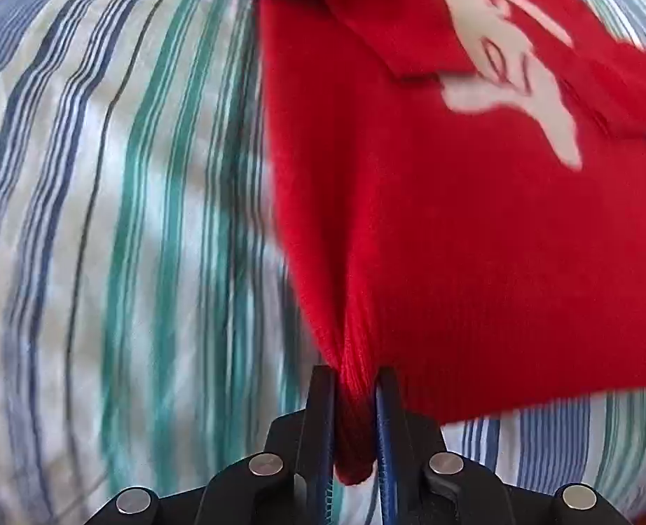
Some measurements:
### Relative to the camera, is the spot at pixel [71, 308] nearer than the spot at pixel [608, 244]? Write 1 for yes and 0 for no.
1

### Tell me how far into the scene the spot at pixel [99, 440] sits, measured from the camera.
4.5 inches.

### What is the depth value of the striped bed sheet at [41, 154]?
5.2 inches.

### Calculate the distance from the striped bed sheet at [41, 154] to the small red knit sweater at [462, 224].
6.1 inches.

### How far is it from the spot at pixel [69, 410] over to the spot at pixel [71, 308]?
1.3 inches.

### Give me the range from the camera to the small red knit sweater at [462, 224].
5.6 inches.

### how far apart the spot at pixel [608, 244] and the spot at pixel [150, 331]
6.9 inches.

